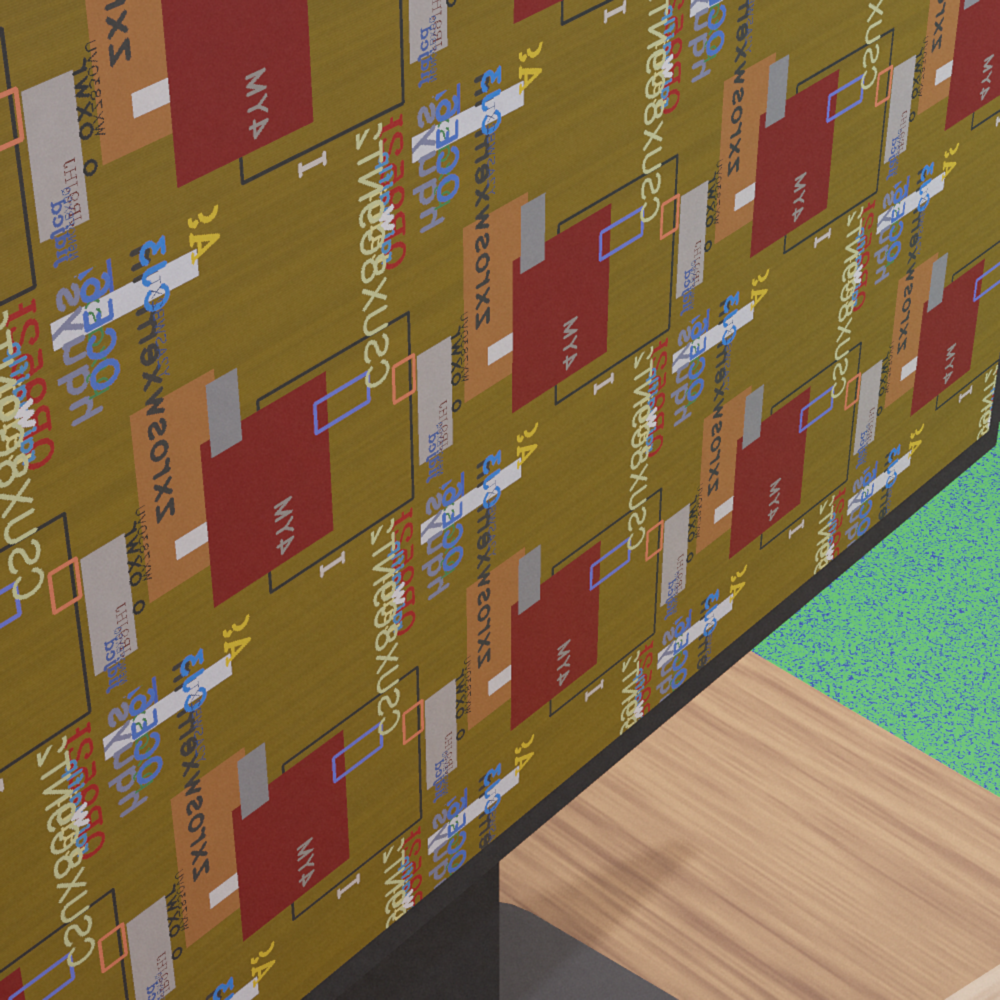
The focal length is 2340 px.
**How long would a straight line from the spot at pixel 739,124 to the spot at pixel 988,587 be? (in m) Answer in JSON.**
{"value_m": 1.528}

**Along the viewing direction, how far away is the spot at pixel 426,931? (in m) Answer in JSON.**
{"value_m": 0.668}

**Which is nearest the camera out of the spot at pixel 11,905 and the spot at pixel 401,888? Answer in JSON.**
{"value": "spot at pixel 11,905"}

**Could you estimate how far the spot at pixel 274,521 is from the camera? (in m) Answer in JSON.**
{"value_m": 0.523}

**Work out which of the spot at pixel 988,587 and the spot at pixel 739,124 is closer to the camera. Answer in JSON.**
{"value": "spot at pixel 739,124"}

